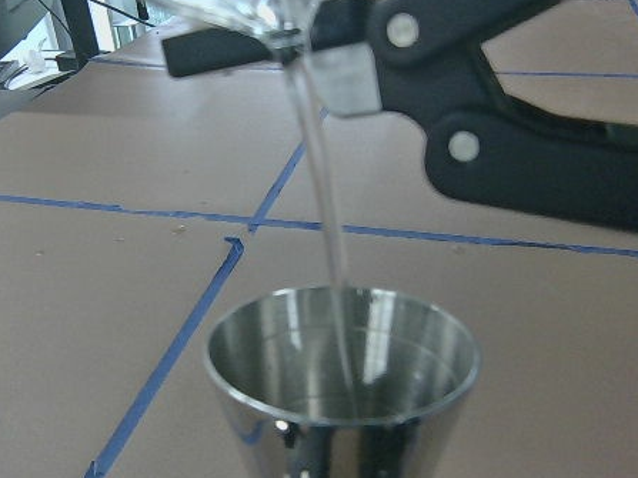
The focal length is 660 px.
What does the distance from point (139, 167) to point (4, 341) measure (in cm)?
26.5

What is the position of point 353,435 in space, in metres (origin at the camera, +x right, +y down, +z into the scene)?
(0.008, 0.044, 0.152)

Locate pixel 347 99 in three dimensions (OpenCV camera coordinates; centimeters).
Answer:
(0.6, -3.1, 14.7)

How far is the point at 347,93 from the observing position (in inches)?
5.77

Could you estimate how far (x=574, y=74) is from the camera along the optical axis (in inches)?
32.45

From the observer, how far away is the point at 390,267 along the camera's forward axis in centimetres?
49.6

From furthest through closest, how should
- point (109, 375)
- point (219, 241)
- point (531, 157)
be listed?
point (219, 241), point (109, 375), point (531, 157)

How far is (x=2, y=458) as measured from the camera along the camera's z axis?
1.178ft

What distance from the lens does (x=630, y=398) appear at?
380mm

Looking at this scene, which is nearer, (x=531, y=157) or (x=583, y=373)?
(x=531, y=157)

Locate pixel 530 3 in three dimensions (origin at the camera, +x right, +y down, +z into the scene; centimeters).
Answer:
(3.8, -4.3, 12.1)

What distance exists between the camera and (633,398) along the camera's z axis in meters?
0.380

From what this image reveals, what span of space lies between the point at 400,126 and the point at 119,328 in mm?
397

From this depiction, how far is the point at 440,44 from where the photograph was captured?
131 millimetres

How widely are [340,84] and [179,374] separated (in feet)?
0.992

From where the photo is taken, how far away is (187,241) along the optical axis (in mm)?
541

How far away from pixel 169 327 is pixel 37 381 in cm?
8.9

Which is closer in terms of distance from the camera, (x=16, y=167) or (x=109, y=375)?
(x=109, y=375)

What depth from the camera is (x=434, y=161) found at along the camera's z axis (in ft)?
0.455

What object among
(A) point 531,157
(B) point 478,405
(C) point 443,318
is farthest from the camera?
(B) point 478,405

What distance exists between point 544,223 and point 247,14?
43.9cm

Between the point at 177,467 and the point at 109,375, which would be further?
the point at 109,375

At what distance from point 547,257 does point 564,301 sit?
54 millimetres
